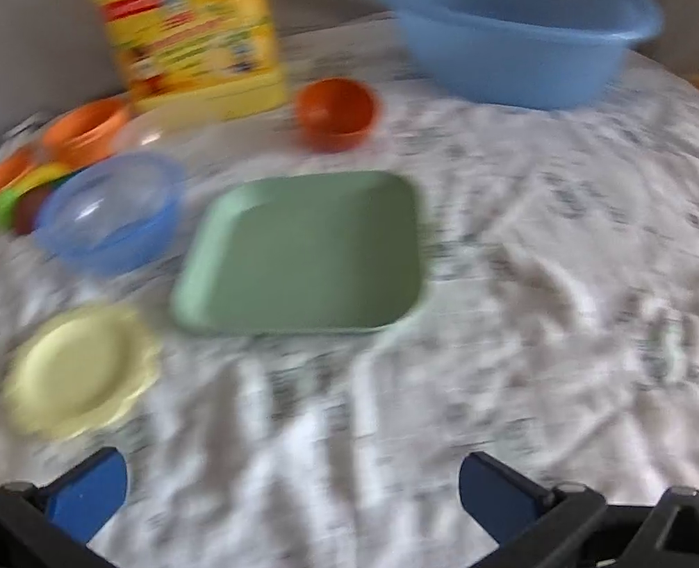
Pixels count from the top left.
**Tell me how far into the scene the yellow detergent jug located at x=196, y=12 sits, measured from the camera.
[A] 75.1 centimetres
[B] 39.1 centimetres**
B

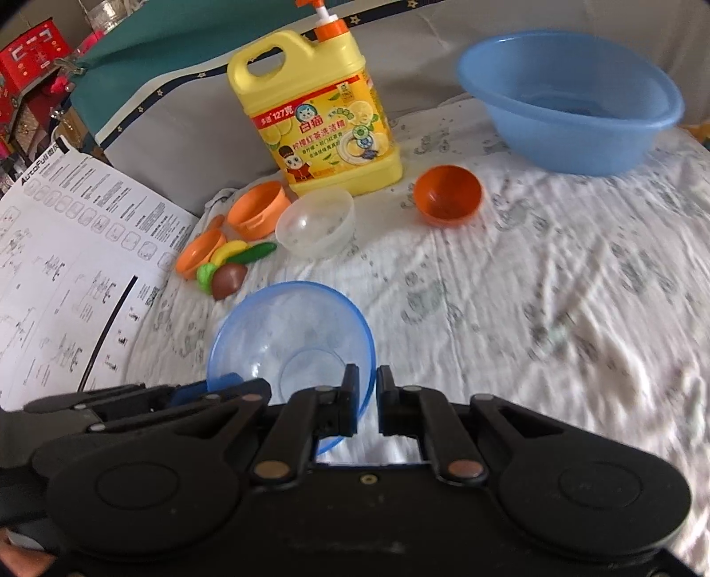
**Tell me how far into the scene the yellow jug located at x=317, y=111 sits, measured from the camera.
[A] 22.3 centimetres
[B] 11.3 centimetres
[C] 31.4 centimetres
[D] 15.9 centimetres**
C

